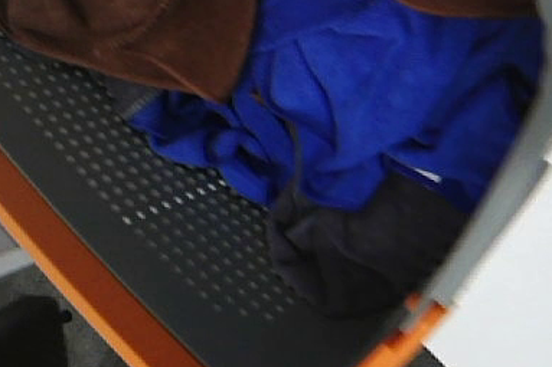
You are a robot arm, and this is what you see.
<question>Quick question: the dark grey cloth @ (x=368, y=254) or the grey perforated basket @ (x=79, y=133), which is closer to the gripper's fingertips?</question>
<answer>The dark grey cloth</answer>
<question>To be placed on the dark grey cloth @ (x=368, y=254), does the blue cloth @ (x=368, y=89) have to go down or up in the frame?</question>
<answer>Down</answer>
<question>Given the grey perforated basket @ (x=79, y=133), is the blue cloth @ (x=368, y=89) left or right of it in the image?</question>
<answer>Right</answer>
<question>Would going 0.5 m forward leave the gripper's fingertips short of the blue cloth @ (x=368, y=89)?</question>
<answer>No</answer>
